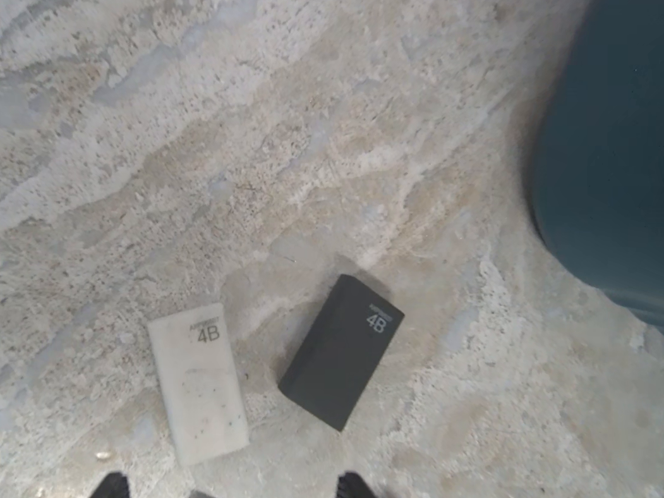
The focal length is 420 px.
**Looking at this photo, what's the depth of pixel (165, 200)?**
Maybe 0.131 m.

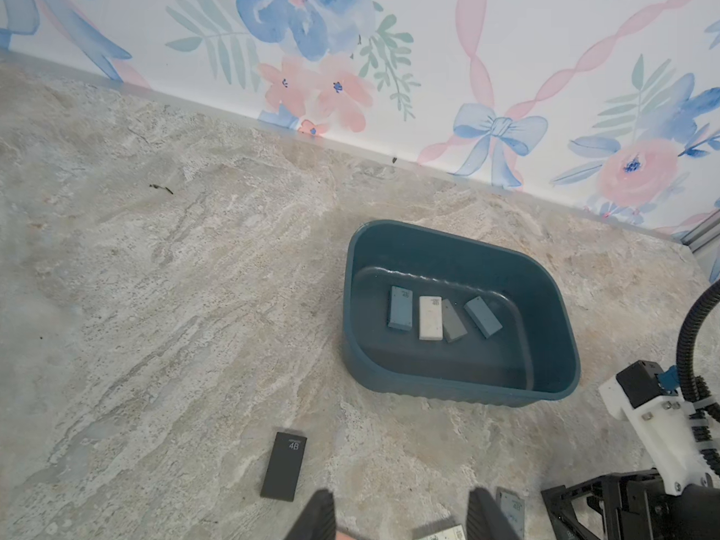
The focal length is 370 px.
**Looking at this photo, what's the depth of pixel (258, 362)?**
Maybe 0.339 m.

